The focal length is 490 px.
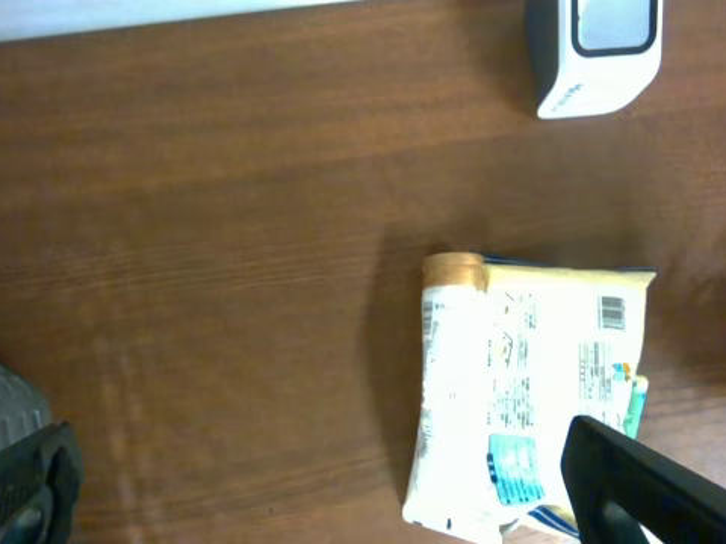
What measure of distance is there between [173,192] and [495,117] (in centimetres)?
29.7

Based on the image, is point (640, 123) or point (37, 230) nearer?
point (37, 230)

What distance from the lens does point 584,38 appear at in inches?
15.90

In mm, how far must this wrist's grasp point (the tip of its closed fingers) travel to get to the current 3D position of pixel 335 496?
329

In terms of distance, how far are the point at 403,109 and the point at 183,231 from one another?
0.22m

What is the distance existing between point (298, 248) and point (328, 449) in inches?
6.58

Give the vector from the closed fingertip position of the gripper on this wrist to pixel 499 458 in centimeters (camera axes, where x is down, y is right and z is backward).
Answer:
(10.4, 10.8, -27.4)

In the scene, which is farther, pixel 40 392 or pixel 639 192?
pixel 639 192

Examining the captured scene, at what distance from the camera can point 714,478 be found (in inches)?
17.23

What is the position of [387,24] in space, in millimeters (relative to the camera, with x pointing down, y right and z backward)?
(-231, 22, -460)

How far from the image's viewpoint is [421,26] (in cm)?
46.4

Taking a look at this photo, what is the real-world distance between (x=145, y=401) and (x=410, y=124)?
32.8cm

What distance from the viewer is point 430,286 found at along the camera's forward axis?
0.38 metres

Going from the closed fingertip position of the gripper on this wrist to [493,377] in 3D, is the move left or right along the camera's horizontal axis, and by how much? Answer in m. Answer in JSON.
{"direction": "right", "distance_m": 0.104}

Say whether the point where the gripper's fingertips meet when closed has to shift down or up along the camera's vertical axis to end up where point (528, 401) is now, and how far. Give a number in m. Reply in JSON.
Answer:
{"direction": "down", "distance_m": 0.061}

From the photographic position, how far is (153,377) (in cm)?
38.3

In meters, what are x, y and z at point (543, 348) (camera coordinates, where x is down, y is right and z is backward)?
(0.057, 0.133, -0.373)

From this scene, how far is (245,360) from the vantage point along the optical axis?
0.40m

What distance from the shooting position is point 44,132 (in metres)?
0.40

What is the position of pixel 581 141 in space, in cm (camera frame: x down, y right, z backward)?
(-12.1, 20.1, -47.0)

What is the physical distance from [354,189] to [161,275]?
0.591 feet

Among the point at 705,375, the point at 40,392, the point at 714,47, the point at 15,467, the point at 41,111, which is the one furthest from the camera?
the point at 714,47

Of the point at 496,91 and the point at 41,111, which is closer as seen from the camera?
the point at 41,111

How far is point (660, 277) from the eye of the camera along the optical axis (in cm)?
46.0

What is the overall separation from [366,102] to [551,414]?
301 millimetres

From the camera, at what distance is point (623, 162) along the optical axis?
0.47m

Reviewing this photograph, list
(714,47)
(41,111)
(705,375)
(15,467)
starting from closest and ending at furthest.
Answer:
1. (15,467)
2. (41,111)
3. (705,375)
4. (714,47)
